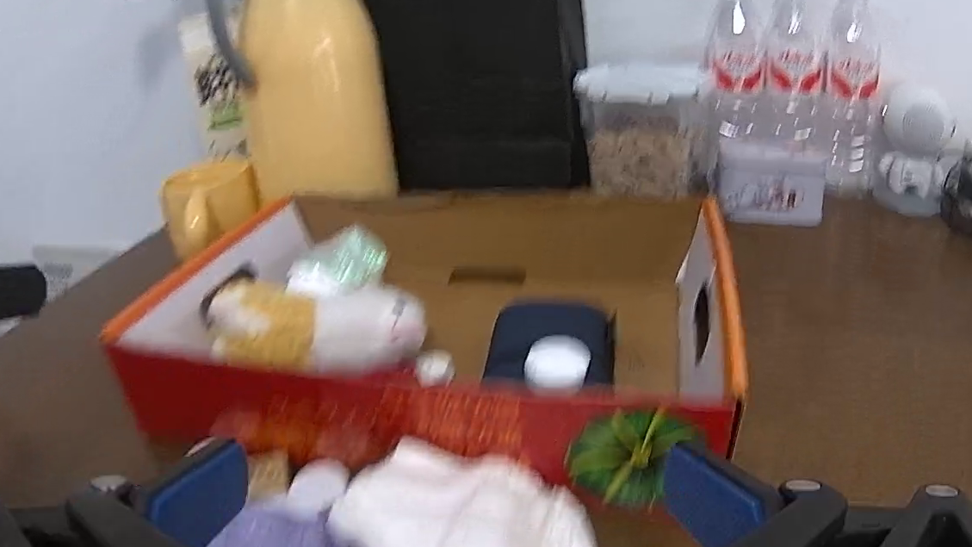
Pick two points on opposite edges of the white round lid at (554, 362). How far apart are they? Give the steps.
Real size ≈ 3.1 cm
Edges: (525, 361), (589, 364)
Size in the image = sqrt((589 - 525)^2 + (364 - 361)^2) = 64 px
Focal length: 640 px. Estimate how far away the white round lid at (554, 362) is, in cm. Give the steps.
Depth = focal length * real size / size in the image = 640 * 3.1 / 64 = 31.0 cm
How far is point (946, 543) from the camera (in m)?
0.066
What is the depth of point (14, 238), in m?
1.253
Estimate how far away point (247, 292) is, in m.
0.355
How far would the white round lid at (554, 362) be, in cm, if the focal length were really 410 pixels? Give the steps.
Depth = focal length * real size / size in the image = 410 * 3.1 / 64 = 19.9 cm
